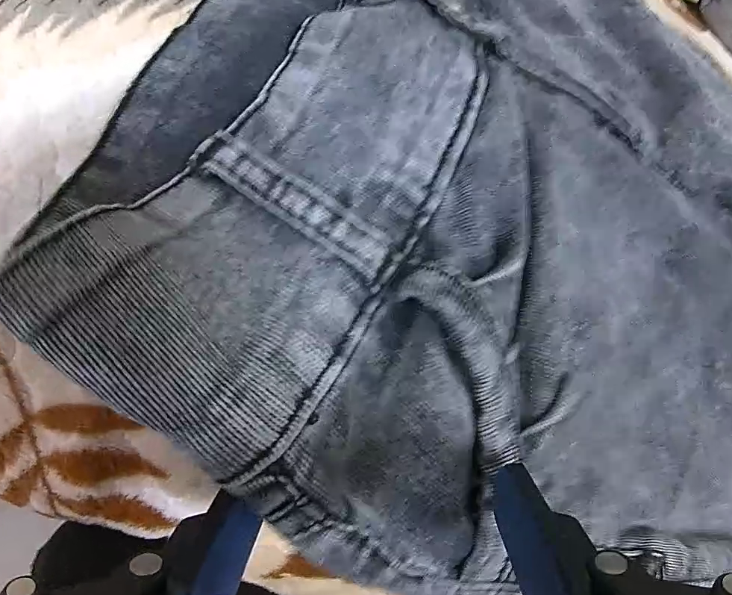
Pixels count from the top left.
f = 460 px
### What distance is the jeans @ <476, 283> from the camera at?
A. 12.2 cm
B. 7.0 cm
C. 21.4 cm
A.

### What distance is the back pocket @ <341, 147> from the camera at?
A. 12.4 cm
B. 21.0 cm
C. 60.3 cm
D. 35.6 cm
A.

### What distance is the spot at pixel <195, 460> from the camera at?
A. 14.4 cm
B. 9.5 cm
B.

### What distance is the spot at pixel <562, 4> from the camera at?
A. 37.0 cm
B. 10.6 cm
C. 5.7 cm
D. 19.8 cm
D.

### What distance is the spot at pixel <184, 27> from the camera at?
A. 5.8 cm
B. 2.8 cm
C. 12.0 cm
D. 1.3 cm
C.

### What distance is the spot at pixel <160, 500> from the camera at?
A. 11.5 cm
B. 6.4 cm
A.

